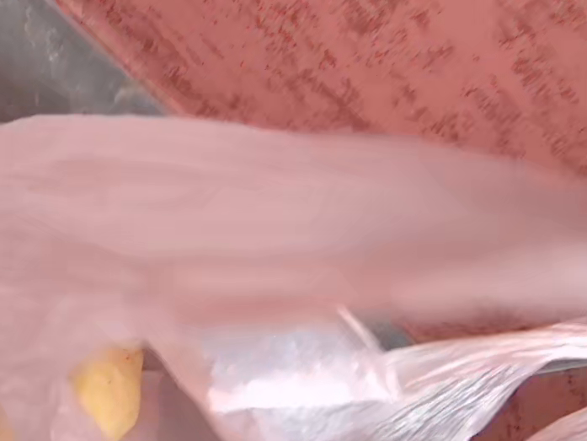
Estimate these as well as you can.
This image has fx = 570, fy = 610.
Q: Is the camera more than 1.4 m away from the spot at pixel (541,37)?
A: no
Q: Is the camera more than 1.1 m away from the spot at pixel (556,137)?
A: no
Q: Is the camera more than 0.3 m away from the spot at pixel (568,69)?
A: yes
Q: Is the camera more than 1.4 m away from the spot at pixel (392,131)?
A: no
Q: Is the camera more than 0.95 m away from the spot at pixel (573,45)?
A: no
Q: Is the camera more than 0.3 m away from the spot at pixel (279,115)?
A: yes
